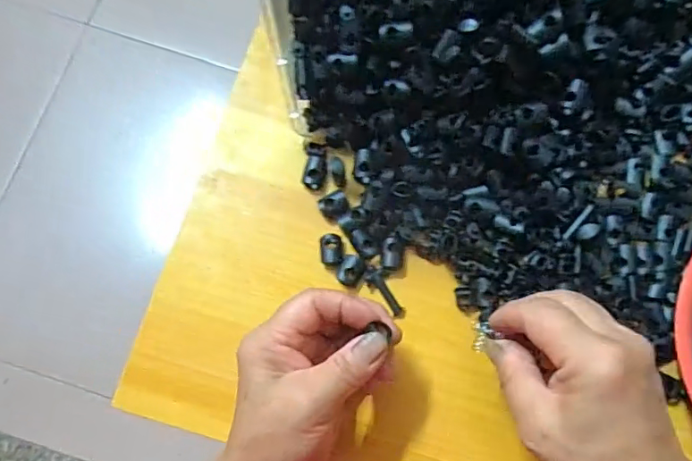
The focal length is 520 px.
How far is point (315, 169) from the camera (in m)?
0.345
